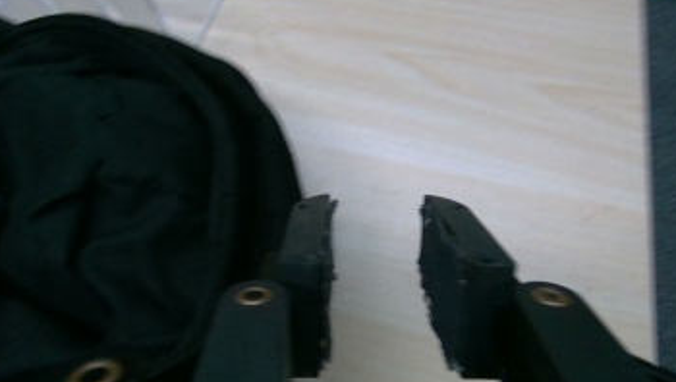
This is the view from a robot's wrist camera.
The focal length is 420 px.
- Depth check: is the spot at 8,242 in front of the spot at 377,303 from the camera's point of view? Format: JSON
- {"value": true}
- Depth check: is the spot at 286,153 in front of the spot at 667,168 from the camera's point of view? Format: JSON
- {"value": true}
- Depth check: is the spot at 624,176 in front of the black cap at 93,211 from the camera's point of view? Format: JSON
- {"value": false}
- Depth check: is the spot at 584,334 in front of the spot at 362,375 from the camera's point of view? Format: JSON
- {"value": true}
